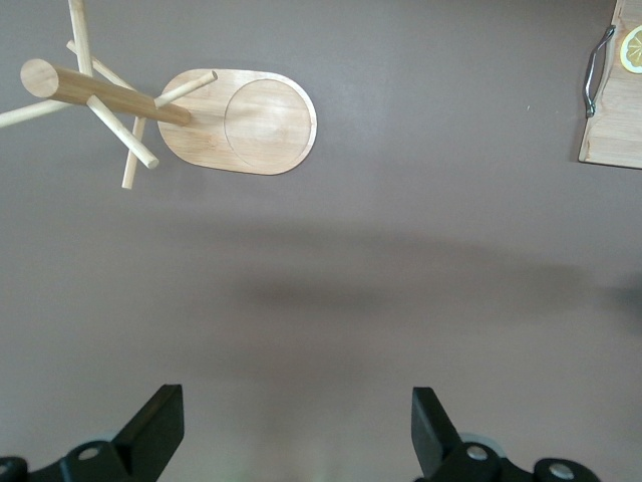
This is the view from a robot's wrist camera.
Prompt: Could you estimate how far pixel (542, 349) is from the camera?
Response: About 24.9 inches from the camera.

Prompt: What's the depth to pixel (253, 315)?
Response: Roughly 24.1 inches.

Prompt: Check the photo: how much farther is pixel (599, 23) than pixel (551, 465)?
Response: Pixel (599, 23) is 16.6 inches farther back.

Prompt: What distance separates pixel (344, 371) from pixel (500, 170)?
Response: That's roughly 15.4 inches.

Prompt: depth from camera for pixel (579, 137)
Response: Maybe 21.7 inches.

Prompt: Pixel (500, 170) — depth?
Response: The camera is 22.1 inches from pixel (500, 170).

